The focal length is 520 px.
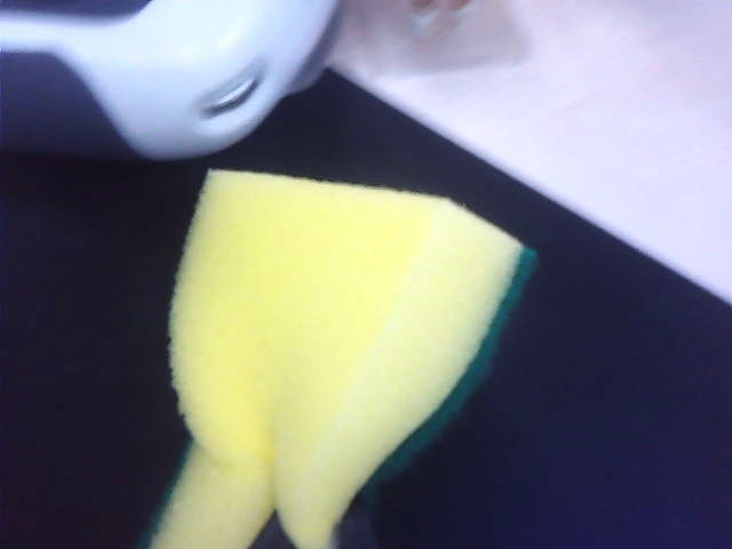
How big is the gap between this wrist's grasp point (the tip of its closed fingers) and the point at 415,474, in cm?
4.1

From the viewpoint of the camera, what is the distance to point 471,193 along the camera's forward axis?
6.60 inches

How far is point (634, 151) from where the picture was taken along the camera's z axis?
7.28 inches

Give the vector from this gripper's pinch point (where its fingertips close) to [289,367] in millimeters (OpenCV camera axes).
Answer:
(-6, -21, -2)

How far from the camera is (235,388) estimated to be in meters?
0.10

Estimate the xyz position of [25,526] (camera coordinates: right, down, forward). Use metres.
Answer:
(-0.079, 0.057, 0.117)

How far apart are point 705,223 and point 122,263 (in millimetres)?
183

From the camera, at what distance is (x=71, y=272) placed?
0.471 feet

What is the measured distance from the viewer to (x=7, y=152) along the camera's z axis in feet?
0.48

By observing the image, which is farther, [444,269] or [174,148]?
[174,148]

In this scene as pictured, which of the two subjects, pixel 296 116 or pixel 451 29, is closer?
pixel 296 116

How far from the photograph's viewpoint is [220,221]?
11.3cm

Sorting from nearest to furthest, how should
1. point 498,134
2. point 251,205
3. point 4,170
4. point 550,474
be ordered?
point 251,205, point 550,474, point 4,170, point 498,134

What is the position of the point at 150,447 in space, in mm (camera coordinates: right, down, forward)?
(-54, 42, 126)

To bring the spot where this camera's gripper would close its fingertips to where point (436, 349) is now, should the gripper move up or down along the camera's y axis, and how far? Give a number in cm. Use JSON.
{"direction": "up", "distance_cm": 2.5}

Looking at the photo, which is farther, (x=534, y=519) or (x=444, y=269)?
(x=534, y=519)

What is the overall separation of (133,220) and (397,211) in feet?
0.33

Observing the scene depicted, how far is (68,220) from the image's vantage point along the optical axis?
0.15 metres

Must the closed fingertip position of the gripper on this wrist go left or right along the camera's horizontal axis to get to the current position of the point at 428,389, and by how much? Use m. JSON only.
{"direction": "right", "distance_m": 0.019}

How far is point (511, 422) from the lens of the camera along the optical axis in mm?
137

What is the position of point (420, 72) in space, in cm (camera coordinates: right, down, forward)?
(1.6, -7.5, 19.2)

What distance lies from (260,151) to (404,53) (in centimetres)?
7.1

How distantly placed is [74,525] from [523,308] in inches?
4.94

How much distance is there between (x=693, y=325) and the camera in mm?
155

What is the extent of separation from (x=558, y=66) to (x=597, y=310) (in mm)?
101

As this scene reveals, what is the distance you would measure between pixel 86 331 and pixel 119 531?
51 millimetres

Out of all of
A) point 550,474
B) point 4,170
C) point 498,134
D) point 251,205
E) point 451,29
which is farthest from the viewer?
point 451,29
